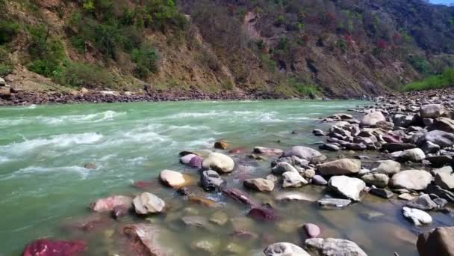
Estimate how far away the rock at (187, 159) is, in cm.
589.8
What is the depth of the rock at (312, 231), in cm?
327.5
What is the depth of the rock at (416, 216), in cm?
350.4
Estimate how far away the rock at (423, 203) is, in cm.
381.4
